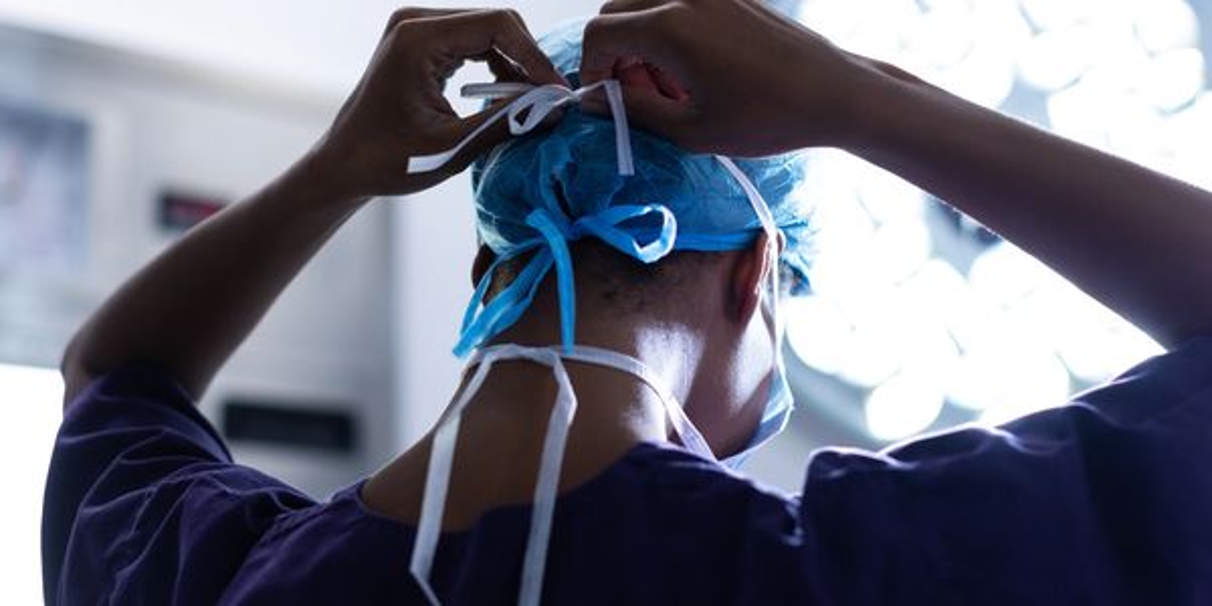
Operator: In this picture, how far from the camera is the blue bow? Report lengths in cm. No need to be exact.
Robot: 138
Operator: I'd like the distance from the camera to the blue surgical cap @ <613, 203>. Report lengths in cm. No need to be exact.
Robot: 143
Operator: How far is the point at <655, 245> from me, looking through this camera? Report lengths in cm. No need to be exact.
Robot: 138
Operator: Compute the depth of the point at <629, 144> in camera coordinates. Report lengths in cm. No need to be exact.
Robot: 140
Operator: i need the depth for the point at <1210, 295>
Report lengths in cm. No need to be exact.
Robot: 128
Operator: Distance from the blue bow @ <562, 263> to the blue surgical cap @ <613, 203>? Report lengths in cm. No need to be exact.
Robot: 7
Operator: i need the depth for the point at <572, 156>
Report lengths in cm. No need to be exact.
Robot: 143
